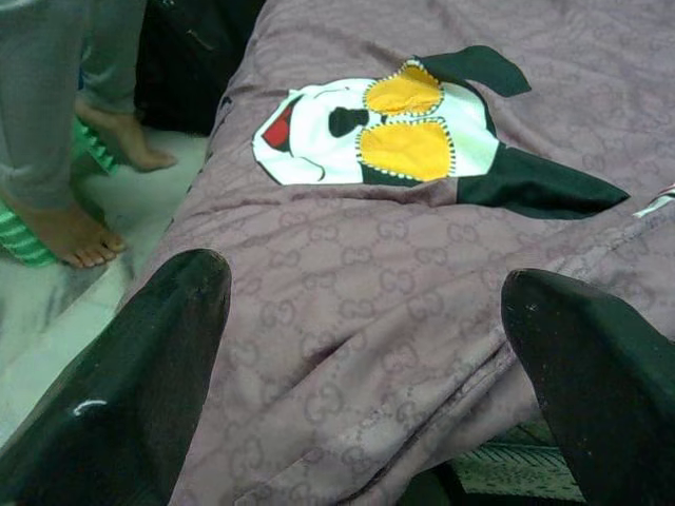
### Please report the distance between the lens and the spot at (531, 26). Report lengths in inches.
17.0 inches, roughly.

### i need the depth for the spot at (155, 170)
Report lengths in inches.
40.0 inches from the camera.

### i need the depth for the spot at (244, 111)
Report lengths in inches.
Maybe 14.8 inches.

